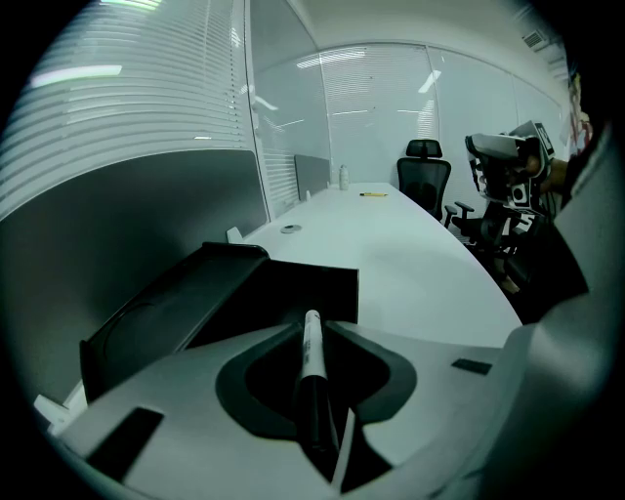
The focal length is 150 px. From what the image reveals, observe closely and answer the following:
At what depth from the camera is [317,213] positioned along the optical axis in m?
0.566

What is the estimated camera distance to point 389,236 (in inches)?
13.40

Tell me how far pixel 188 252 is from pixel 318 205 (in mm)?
556

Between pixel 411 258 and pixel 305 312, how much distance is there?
225mm

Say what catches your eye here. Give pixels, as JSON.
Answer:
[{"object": "marker", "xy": [311, 345]}]

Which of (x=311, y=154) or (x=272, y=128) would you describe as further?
(x=311, y=154)

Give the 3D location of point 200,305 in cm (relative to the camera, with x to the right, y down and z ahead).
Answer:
(-10.3, 5.4, 11.4)

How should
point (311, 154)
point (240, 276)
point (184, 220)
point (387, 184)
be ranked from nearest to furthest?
point (240, 276), point (184, 220), point (311, 154), point (387, 184)

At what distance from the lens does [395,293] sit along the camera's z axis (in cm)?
18.8

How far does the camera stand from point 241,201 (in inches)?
14.40

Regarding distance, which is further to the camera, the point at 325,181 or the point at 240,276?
the point at 325,181

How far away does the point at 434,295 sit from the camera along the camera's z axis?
0.562 feet

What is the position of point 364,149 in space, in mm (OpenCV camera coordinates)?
(549, -987, 1283)

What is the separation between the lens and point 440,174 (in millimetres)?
1022

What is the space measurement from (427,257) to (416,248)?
0.035 metres

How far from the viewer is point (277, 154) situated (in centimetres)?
53.2

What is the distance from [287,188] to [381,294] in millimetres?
582

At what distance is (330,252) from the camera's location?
30.6 cm
